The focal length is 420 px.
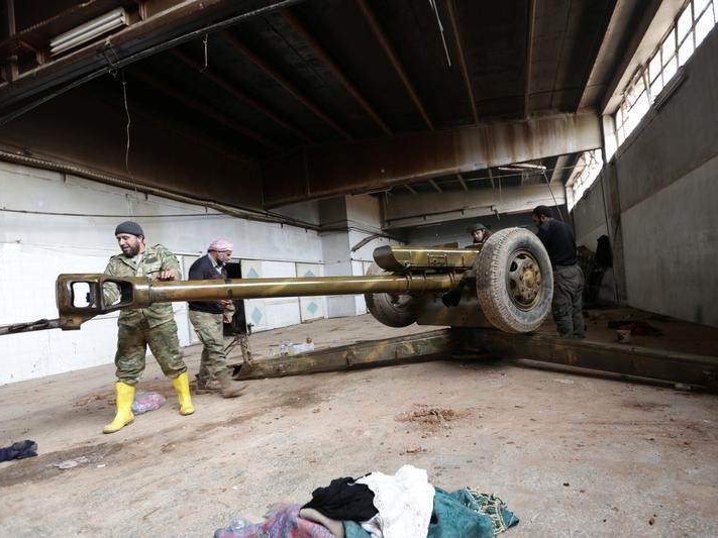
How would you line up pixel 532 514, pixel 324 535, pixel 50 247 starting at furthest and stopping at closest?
1. pixel 50 247
2. pixel 532 514
3. pixel 324 535

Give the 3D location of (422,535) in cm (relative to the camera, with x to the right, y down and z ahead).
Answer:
(23, 94, 148)

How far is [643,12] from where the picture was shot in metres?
6.67

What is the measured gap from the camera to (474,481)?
1985 mm

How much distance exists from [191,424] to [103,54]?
14.3 ft

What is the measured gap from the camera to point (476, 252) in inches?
166

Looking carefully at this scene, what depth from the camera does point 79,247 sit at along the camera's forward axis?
7.63 meters

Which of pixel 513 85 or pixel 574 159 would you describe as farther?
pixel 574 159

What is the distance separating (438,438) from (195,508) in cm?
139

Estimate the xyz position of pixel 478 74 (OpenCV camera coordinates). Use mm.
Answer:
(2283, -3729, 7996)

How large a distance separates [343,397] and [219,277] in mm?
1946

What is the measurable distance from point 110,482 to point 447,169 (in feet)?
30.8

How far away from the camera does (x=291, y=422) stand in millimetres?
3169

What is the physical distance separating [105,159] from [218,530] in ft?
27.2

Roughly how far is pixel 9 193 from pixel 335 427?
6.98 metres

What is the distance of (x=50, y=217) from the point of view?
23.8 feet

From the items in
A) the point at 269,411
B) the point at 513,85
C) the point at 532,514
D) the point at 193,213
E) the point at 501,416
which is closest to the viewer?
the point at 532,514

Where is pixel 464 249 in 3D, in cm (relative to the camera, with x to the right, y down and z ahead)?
(105, -19, 416)

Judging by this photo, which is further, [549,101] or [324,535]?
[549,101]

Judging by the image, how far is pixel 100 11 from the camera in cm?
478

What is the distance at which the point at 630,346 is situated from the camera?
3.36 m

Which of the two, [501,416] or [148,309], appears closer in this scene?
[501,416]

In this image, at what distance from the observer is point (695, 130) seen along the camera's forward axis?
569cm
